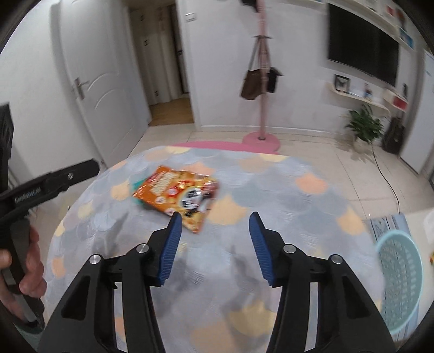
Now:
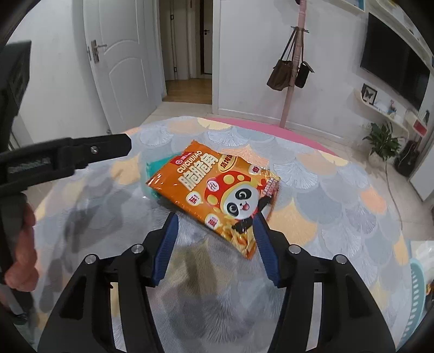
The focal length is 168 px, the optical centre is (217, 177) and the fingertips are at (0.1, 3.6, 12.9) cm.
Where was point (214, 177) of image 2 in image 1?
[172, 186]
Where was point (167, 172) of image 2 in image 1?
[144, 187]
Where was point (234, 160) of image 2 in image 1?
[185, 173]
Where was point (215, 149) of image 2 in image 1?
[175, 168]
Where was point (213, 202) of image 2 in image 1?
[172, 201]
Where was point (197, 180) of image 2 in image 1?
[162, 189]
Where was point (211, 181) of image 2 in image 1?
[170, 188]
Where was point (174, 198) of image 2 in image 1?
[149, 202]
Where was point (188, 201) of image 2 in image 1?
[156, 202]
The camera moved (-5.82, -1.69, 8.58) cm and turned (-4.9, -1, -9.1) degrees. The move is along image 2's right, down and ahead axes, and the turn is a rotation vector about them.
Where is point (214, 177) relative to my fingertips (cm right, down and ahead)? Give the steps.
In image 1: (172, 186)
Lens distortion: small
With the camera's turn undone = (172, 186) rotated by (4.9, 1, 9.1) degrees = (175, 165)
Parallax in x = 175 - 214 = -39 px
Pixels from centre = 175 - 217 = -42 px
Depth = (focal length * move right - pixels from centre * move ahead) / parallax = (168 * (-5.82) - (-42) * 8.58) / (-39) = (-977.76 - (-360.36)) / (-39) = -617.4 / (-39) = 15.8 cm
Right of the camera = (x - centre x) * depth / focal length = (214 - 217) * 15.8 / 168 = -0.3 cm
Down from the camera = (y - centre y) * depth / focal length = (177 - 177) * 15.8 / 168 = 0.0 cm
Offset = (right, down, depth) - fingertips = (-0.3, 0.0, 15.8) - (0.1, 3.6, 12.9) = (-0.4, -3.6, 2.9) cm
Would the fingertips close on that exact spot? no
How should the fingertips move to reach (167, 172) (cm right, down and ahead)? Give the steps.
In image 1: (144, 187)
Lens distortion: too large to triangulate
Estimated depth ~ 14.7 cm
Right of the camera = (x - centre x) * depth / focal length = (167 - 217) * 14.7 / 168 = -4.4 cm
Down from the camera = (y - centre y) * depth / focal length = (172 - 177) * 14.7 / 168 = -0.4 cm
Offset = (right, down, depth) - fingertips = (-4.4, -0.4, 14.7) - (0.1, 3.6, 12.9) = (-4.5, -4.0, 1.8) cm
Would the fingertips close on that exact spot? no
